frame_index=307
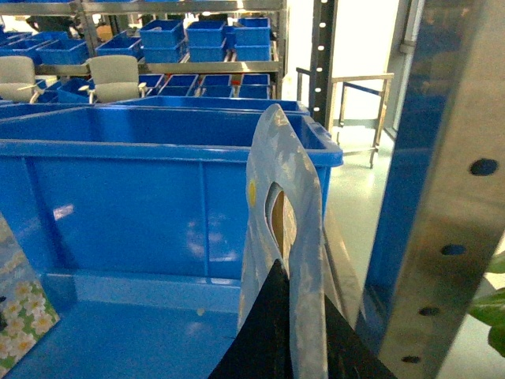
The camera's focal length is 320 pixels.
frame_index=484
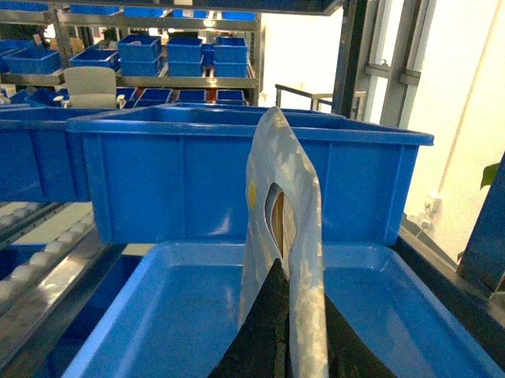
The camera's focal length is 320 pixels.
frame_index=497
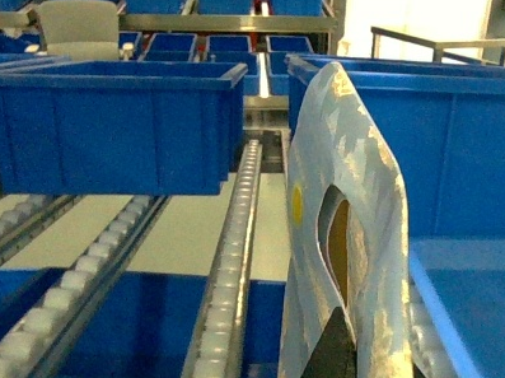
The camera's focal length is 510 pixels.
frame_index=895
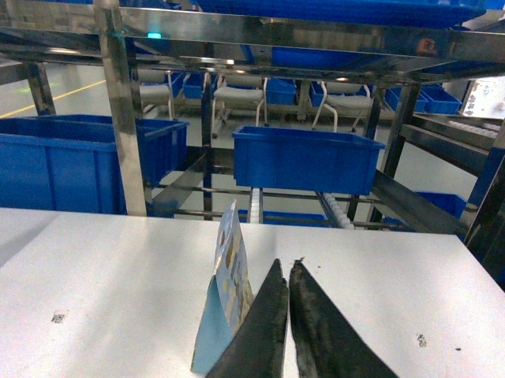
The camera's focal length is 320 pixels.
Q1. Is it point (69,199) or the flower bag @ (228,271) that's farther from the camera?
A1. point (69,199)

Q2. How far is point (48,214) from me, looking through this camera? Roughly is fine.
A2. approximately 23 inches

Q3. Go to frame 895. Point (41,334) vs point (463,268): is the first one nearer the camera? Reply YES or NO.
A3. YES

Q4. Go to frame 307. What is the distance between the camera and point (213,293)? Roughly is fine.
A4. approximately 14 inches

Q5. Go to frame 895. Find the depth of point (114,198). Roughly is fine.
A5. approximately 26 inches

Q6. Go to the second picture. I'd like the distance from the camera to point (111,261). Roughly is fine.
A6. approximately 18 inches

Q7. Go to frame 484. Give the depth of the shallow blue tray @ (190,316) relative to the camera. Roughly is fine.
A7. approximately 13 inches

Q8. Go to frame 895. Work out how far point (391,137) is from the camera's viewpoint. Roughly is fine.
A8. approximately 48 inches

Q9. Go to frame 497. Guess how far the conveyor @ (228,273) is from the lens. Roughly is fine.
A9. approximately 20 inches

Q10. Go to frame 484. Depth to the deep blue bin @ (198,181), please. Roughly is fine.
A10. approximately 16 inches

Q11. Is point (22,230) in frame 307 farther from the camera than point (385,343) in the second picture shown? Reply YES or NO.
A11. YES

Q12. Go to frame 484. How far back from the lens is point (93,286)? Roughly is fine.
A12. approximately 16 inches

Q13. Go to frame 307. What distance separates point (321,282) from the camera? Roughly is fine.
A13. approximately 3 inches

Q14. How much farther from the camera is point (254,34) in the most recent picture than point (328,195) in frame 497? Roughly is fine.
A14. 13 inches

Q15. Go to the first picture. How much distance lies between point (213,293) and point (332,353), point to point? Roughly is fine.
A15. approximately 12 inches

